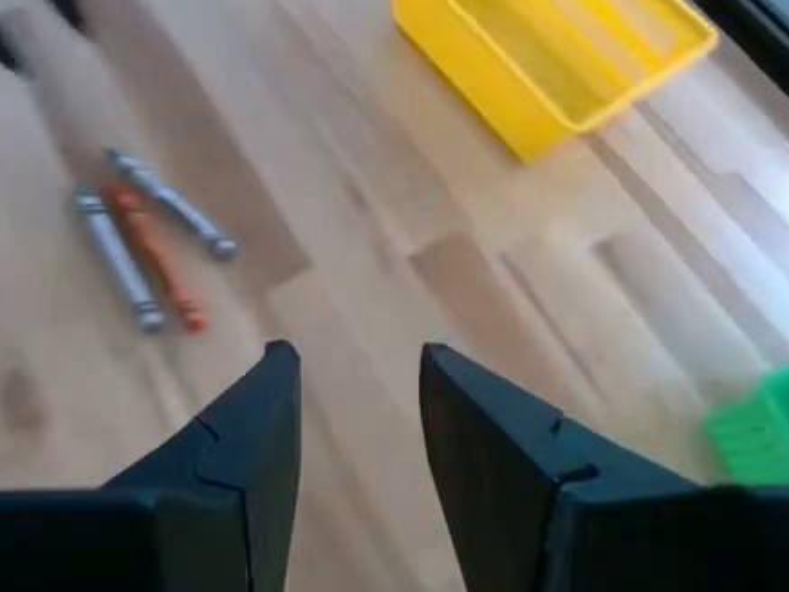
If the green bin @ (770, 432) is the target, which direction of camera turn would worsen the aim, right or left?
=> left
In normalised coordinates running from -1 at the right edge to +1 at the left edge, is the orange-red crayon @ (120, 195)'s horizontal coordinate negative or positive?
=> positive
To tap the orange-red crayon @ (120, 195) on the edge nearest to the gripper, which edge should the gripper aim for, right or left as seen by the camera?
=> right
